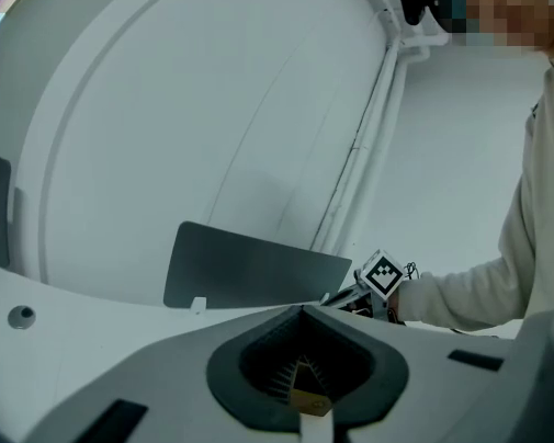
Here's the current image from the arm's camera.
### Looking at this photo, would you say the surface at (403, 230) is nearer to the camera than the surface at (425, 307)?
no

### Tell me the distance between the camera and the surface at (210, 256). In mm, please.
406 mm

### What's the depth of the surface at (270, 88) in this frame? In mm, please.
478 mm

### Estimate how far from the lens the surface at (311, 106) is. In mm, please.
586 mm

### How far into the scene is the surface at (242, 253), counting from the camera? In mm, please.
454 mm

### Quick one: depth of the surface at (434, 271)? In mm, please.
651 mm

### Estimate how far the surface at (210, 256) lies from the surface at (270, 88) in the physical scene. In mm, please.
554 mm

